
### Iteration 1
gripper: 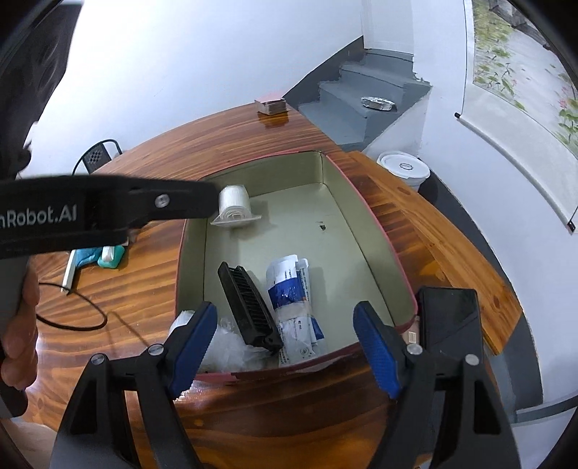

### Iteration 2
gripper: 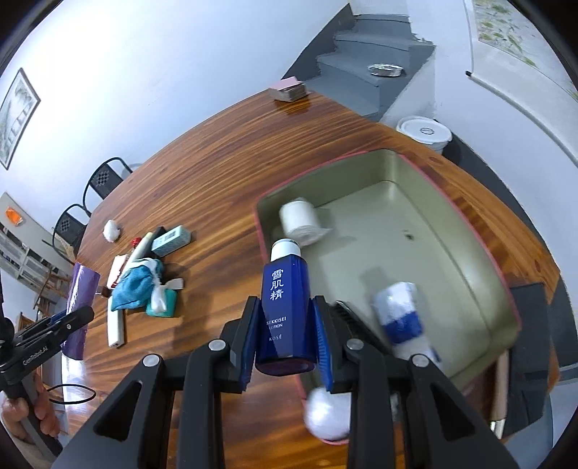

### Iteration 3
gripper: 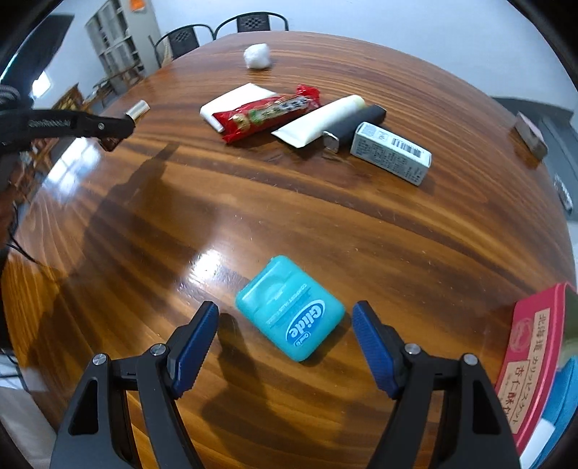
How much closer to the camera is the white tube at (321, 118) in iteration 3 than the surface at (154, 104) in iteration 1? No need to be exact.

124 cm

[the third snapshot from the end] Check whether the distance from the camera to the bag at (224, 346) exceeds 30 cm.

no

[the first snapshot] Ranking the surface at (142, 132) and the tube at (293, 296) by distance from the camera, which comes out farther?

the surface at (142, 132)

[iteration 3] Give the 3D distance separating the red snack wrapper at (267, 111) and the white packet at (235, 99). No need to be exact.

6 cm

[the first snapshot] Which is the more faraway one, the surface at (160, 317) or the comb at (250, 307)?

the surface at (160, 317)

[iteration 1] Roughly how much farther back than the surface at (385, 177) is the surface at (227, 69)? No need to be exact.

55 cm

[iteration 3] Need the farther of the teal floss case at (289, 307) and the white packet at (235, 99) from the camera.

the white packet

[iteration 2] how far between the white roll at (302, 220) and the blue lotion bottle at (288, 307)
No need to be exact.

14 cm

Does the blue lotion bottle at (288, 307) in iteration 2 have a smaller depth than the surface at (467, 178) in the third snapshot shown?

yes

